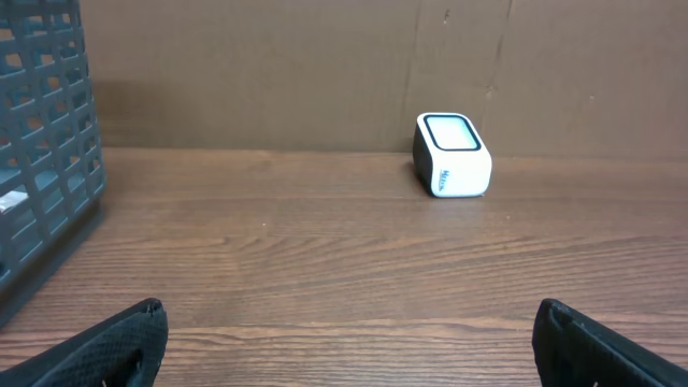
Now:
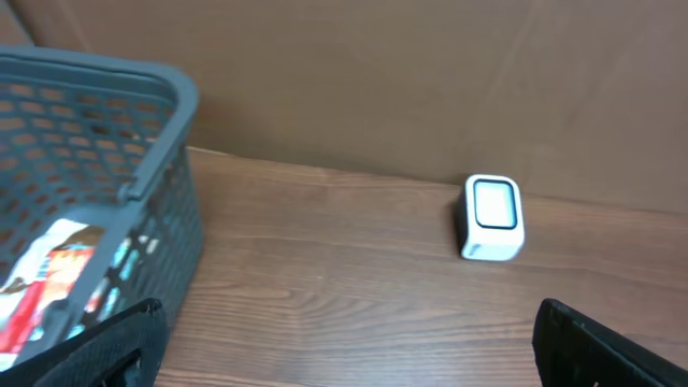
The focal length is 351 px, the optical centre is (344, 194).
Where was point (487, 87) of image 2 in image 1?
[413, 23]
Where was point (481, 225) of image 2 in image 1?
[442, 149]
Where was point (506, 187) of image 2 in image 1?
[460, 120]
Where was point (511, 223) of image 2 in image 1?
[473, 145]
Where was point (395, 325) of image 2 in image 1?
[366, 255]
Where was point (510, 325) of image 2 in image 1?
[507, 242]
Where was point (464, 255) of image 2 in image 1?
[434, 191]
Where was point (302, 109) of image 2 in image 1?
[235, 77]
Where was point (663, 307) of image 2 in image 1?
[662, 216]
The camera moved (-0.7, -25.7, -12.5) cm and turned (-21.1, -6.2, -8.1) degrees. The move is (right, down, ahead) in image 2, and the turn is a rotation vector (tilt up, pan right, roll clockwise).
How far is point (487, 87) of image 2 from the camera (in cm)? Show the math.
In image 1: (413, 23)
Lens distortion: small
Corrected for the turn = (413, 23) rotated by (21.1, 6.2, 8.1) degrees = (527, -174)
Disparity in y = -174 - 87 = -261 px
Pixels from centre = -174 - 194 = -368 px
Depth = (focal length * move down - pixels from centre * move ahead) / disparity = (351 * (-25.7) - (-368) * (-12.5)) / (-261) = (-9020.7 - 4600) / (-261) = -13620.7 / (-261) = 52.2 cm
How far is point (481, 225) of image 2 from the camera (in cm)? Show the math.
In image 1: (442, 149)
Lens distortion: small
Corrected for the turn = (442, 149) rotated by (21.1, 6.2, 8.1) degrees = (516, 20)
Disparity in y = 20 - 225 = -205 px
Pixels from centre = 20 - 194 = -174 px
Depth = (focal length * move down - pixels from centre * move ahead) / disparity = (351 * (-25.7) - (-174) * (-12.5)) / (-205) = (-9020.7 - 2175) / (-205) = -11195.7 / (-205) = 54.6 cm
